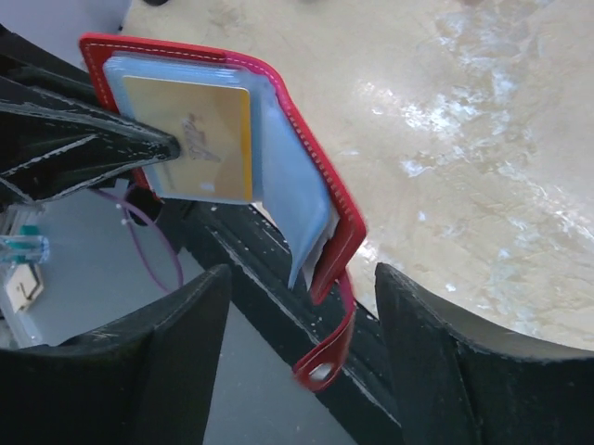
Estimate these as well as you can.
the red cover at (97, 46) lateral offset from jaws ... 8.2 centimetres left
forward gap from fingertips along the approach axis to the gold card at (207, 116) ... 6.6 centimetres
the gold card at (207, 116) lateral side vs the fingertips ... left
